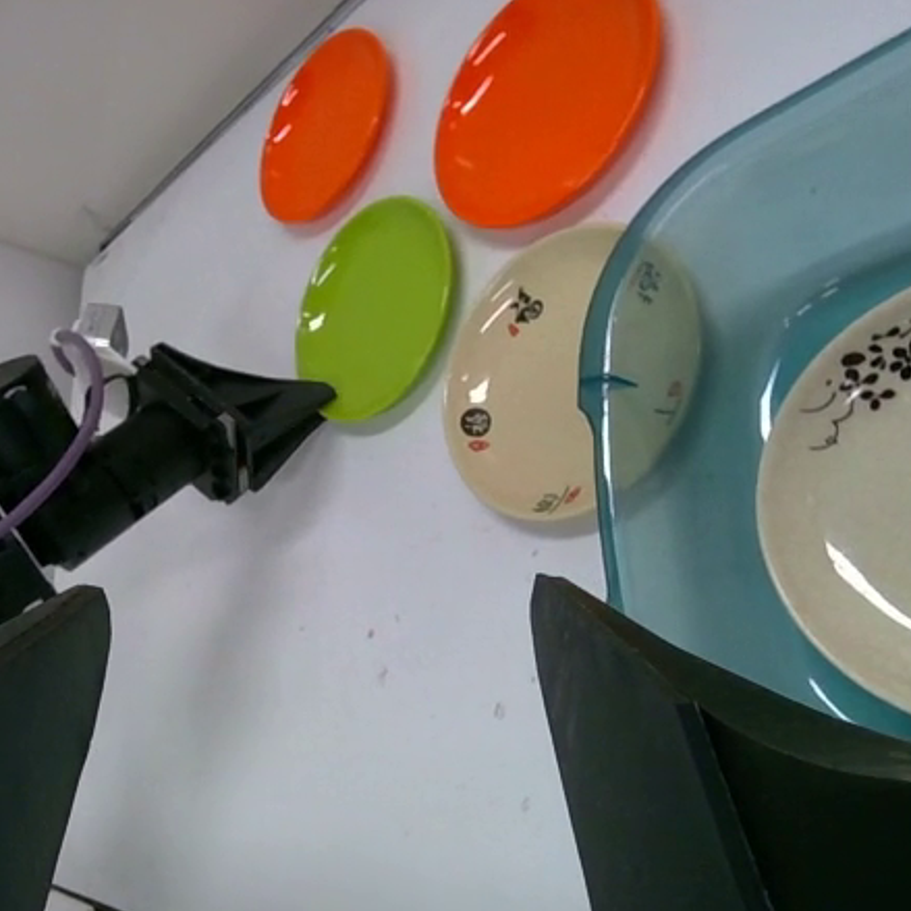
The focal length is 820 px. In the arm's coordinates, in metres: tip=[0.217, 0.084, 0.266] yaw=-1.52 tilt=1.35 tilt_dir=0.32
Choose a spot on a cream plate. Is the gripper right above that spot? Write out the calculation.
Cream plate: pixel (880, 501)
Going straight down, the gripper lands at: (850, 687)
Offset right in the image: about 0.033 m
Offset up in the image: about 0.055 m
Image right, in the arm's axes = (cos(yaw), sin(yaw)) = (cos(-1.52), sin(-1.52)) = (0.051, -0.999)
Image up, in the arm's axes = (-sin(yaw), cos(yaw)) = (0.999, 0.051)
Move = offset right * image right + offset up * image up = 0.033 * (0.051, -0.999) + 0.055 * (0.999, 0.051) = (0.057, -0.030) m
Goal = tip + move = (0.217, 0.084) + (0.057, -0.030) = (0.274, 0.054) m
Distance to move = sqrt(0.057^2 + (-0.030)^2) = 0.064 m
Lined up (within 0.02 m)? 0.064 >= 0.02, so no
